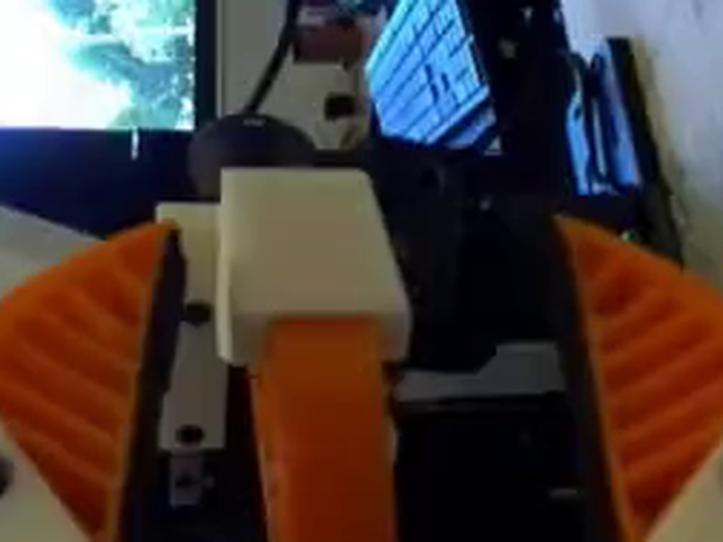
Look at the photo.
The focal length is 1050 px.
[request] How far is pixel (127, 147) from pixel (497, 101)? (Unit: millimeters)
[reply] 409 mm
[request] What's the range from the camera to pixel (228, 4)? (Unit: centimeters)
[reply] 310.5 cm
